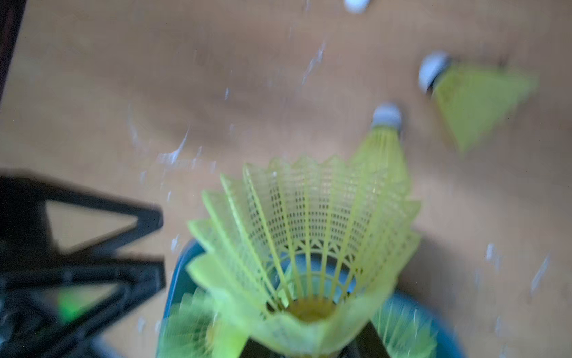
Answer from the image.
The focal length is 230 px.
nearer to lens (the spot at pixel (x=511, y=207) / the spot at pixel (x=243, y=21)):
the spot at pixel (x=511, y=207)
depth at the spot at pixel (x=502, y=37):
19.1 cm
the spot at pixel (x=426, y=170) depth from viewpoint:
20.9 cm
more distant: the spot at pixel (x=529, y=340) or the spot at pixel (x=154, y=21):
the spot at pixel (x=154, y=21)
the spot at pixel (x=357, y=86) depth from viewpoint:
22.9 cm
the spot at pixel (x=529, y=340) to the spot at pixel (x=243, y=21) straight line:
40.8 cm
